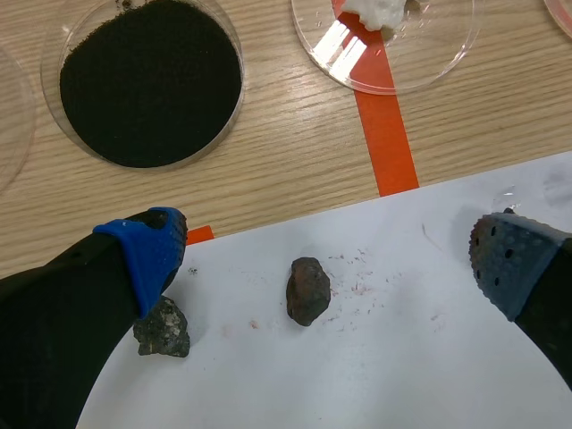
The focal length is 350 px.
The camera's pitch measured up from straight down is 3°.
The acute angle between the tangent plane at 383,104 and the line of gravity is 90°.
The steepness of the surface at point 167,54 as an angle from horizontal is 2°.
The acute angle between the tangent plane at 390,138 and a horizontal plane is 0°.
